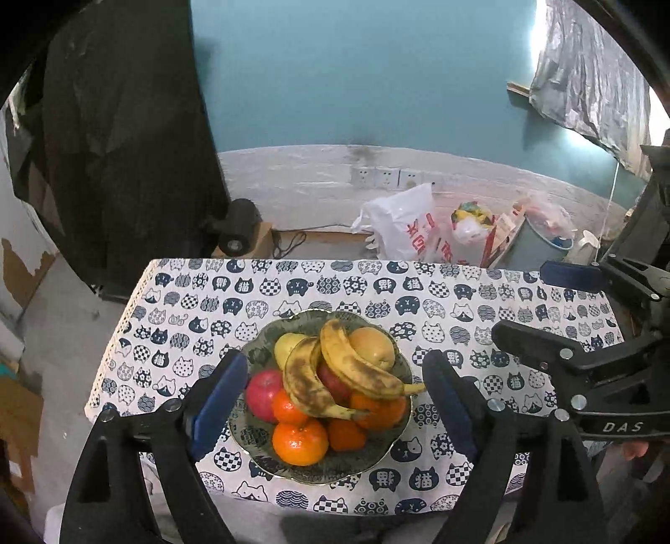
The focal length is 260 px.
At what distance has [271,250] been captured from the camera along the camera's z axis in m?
1.035

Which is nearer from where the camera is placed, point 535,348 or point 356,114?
point 535,348

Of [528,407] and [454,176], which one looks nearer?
[528,407]

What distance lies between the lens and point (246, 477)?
243 mm

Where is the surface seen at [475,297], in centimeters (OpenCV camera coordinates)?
(26.1, 2.8, 42.4)

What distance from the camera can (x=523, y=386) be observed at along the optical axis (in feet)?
1.035

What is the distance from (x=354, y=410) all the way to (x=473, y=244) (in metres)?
0.716

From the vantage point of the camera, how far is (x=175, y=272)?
485mm

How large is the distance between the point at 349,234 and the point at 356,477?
0.917m

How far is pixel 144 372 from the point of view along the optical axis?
343mm

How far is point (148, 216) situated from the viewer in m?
0.548

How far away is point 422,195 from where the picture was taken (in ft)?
2.702

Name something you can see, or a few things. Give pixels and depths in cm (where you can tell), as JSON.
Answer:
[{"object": "tan pear", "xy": [373, 347], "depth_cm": 29.2}, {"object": "yellow pear", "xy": [287, 347]}, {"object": "red apple", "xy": [264, 393], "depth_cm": 28.3}, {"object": "smooth teal wall", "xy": [356, 71], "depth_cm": 57.8}]

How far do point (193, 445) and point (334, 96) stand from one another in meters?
0.864

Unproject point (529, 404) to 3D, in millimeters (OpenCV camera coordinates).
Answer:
(320, 200, 292)

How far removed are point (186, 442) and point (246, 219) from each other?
92.9 cm

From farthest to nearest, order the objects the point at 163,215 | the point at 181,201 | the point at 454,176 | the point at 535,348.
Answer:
the point at 454,176
the point at 181,201
the point at 163,215
the point at 535,348

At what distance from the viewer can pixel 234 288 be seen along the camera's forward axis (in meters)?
0.464
